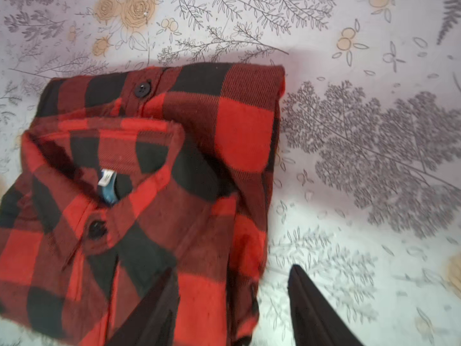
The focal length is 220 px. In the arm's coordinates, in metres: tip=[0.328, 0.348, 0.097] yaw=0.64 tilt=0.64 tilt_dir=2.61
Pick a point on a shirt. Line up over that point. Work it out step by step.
Shirt: pixel (180, 127)
Spot straight below the gripper: (257, 241)
Gap right in the image ≈ -0.031 m
Gap up in the image ≈ 0.068 m
Image right, in the arm's axes = (cos(yaw), sin(yaw)) = (cos(0.64), sin(0.64)) = (0.802, 0.597)
Image up, in the arm's axes = (-sin(yaw), cos(yaw)) = (-0.597, 0.802)
Move = gap right * image right + gap up * image up = -0.031 * (0.802, 0.597) + 0.068 * (-0.597, 0.802) = (-0.065, 0.036) m
Target = tip + move = (0.328, 0.348) + (-0.065, 0.036) = (0.263, 0.384) m
Length of the move = sqrt((-0.065)^2 + 0.036^2) = 0.074 m
Already lined up (within 0.02 m)? 0.074 >= 0.02, so no
